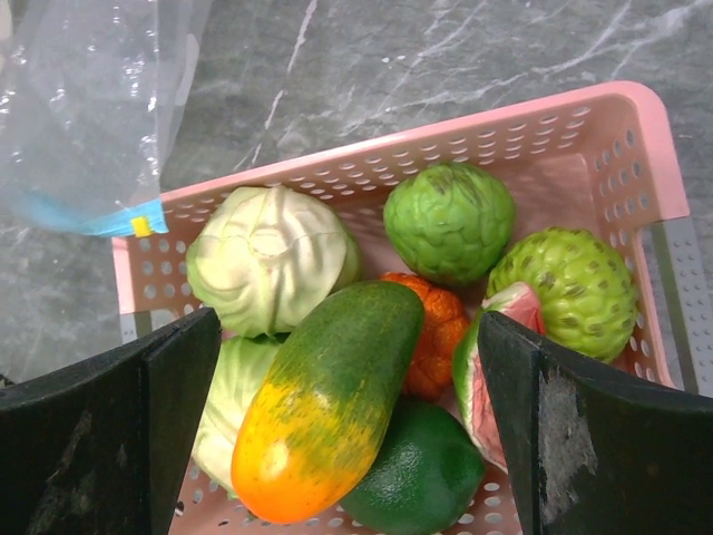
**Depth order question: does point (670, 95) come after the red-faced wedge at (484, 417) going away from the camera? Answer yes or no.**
yes

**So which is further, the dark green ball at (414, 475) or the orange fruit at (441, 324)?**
orange fruit

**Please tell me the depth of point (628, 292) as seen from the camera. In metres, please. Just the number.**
0.207

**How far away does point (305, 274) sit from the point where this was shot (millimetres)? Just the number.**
219

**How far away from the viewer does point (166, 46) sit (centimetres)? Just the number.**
21.6

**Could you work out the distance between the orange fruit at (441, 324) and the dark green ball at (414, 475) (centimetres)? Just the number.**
7.7

